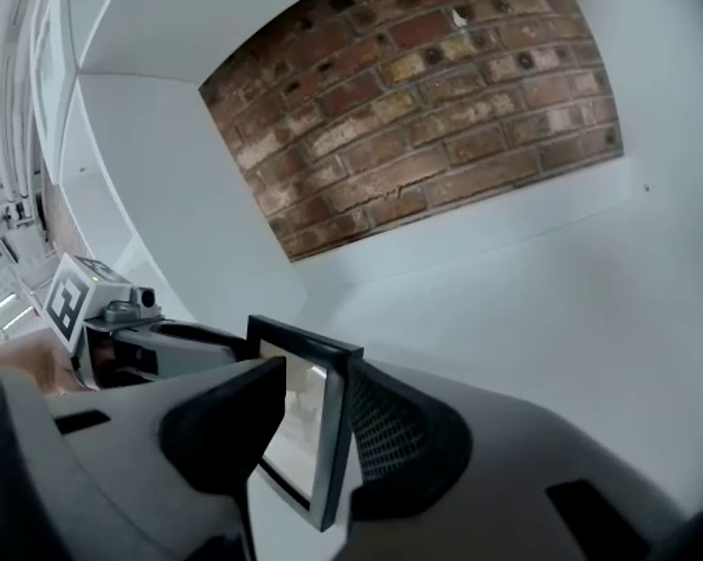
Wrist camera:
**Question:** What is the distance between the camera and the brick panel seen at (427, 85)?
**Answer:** 27.4 cm.

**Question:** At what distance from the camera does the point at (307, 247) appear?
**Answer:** 49.5 cm.

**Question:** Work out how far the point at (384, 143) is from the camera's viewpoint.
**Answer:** 34.4 cm.

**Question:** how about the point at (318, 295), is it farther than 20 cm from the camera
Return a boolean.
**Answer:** True

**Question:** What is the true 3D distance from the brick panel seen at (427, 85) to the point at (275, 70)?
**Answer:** 29.4 cm.

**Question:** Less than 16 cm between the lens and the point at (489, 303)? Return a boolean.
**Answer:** False

